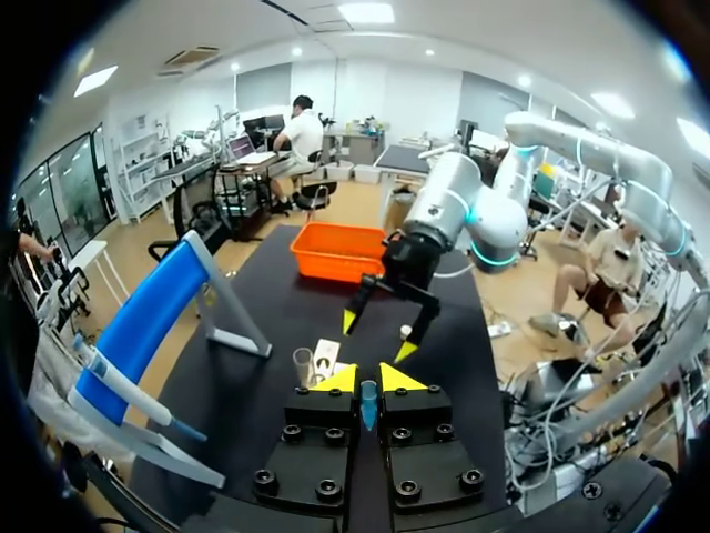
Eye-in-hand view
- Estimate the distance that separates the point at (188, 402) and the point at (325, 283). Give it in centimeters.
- 44.4 cm
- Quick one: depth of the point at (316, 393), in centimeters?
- 9.4 cm
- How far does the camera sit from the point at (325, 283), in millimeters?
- 605 mm
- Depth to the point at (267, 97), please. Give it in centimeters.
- 385.1 cm
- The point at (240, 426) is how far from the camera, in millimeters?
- 308 mm
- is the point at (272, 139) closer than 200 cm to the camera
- No
